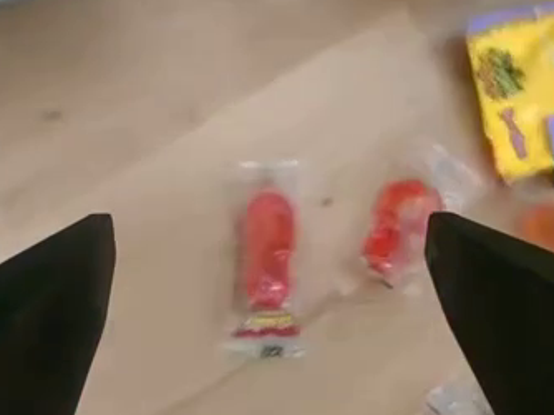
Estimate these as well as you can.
the red sweet seen at (271, 208) from gripper fingertips - 11 cm
